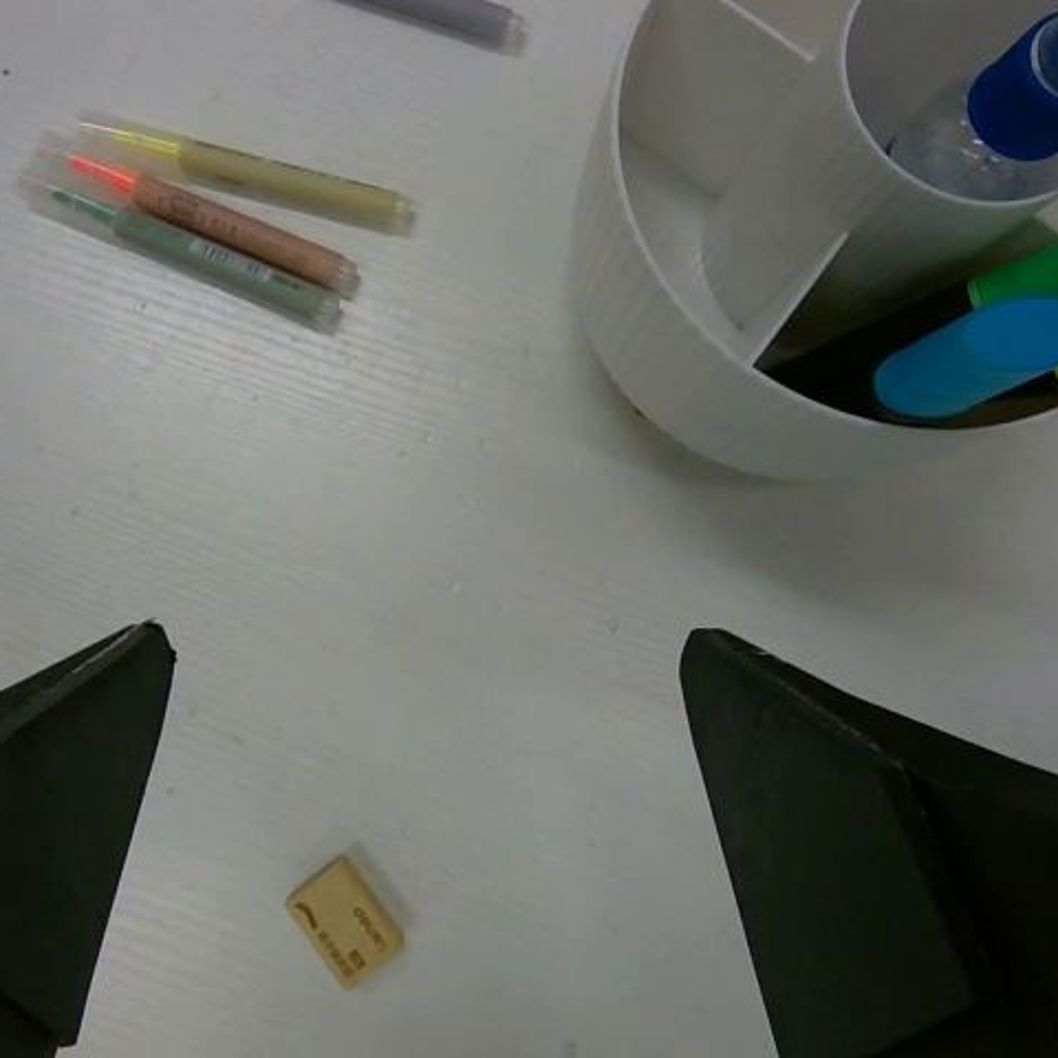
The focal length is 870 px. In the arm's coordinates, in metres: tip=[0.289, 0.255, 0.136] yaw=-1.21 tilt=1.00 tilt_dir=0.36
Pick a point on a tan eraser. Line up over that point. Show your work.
Tan eraser: pixel (336, 909)
Where the gripper would land: (426, 648)
Error right in the image: about -0.027 m
Error up in the image: about -0.078 m
Image right, in the arm's axes = (cos(yaw), sin(yaw)) = (cos(-1.21), sin(-1.21)) = (0.353, -0.936)
Image up, in the arm's axes = (-sin(yaw), cos(yaw)) = (0.936, 0.353)
Move = error right * image right + error up * image up = -0.027 * (0.353, -0.936) + (-0.078) * (0.936, 0.353) = (-0.083, -0.002) m
Goal = tip + move = (0.289, 0.255) + (-0.083, -0.002) = (0.206, 0.253) m
Length of the move = sqrt((-0.083)^2 + (-0.002)^2) = 0.083 m
Already lined up (within 0.02 m)? 0.083 >= 0.02, so no
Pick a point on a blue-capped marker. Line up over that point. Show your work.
Blue-capped marker: pixel (1017, 340)
Where the gripper would land: (426, 648)
Error right in the image: about 0.112 m
Error up in the image: about 0.056 m
Image right, in the arm's axes = (cos(yaw), sin(yaw)) = (cos(-1.21), sin(-1.21)) = (0.353, -0.936)
Image up, in the arm's axes = (-sin(yaw), cos(yaw)) = (0.936, 0.353)
Move = error right * image right + error up * image up = 0.112 * (0.353, -0.936) + 0.056 * (0.936, 0.353) = (0.092, -0.085) m
Goal = tip + move = (0.289, 0.255) + (0.092, -0.085) = (0.381, 0.170) m
Length of the move = sqrt(0.092^2 + (-0.085)^2) = 0.125 m
Already lined up (within 0.02 m)? 0.125 >= 0.02, so no
